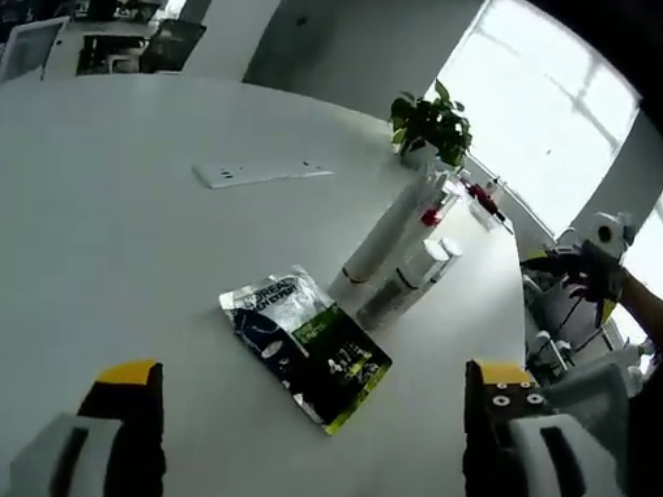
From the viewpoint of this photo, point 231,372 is 19.7 cm away.
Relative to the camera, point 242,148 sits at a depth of 47.2 cm.
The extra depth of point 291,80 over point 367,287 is 248.5 cm.
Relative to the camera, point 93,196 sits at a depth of 22.9 cm.
